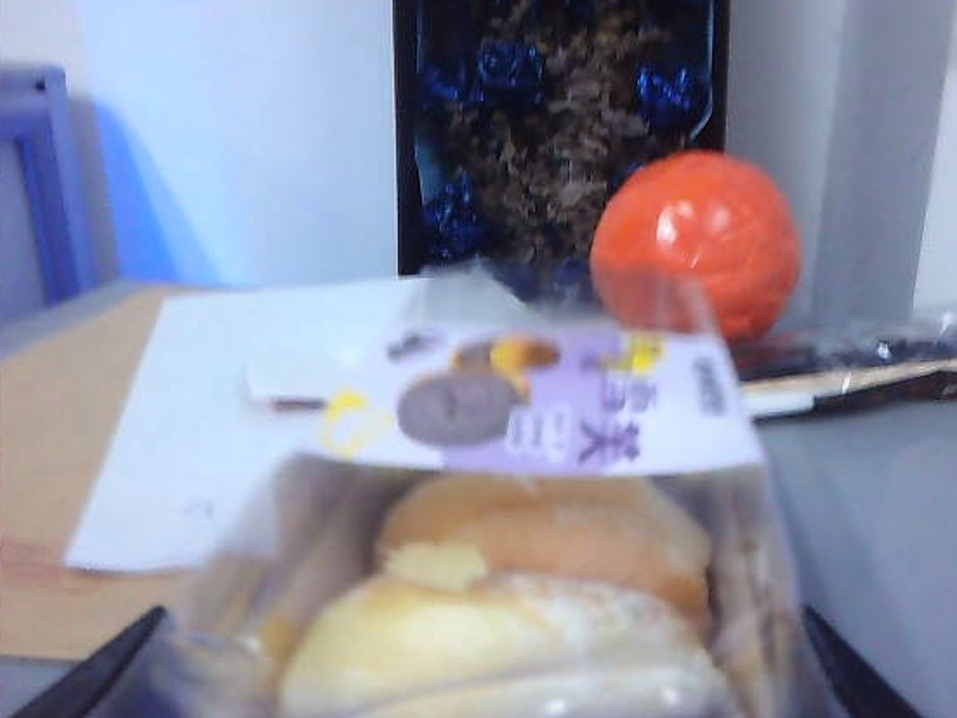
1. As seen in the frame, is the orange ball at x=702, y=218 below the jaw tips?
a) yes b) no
b) no
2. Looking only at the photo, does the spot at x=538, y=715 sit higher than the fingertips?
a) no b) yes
a) no
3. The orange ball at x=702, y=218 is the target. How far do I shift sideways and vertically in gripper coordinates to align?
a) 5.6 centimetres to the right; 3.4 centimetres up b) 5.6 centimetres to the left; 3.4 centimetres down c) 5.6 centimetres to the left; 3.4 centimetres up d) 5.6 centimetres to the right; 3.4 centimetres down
d) 5.6 centimetres to the right; 3.4 centimetres down
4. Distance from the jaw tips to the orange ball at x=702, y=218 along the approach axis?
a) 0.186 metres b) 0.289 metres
a) 0.186 metres
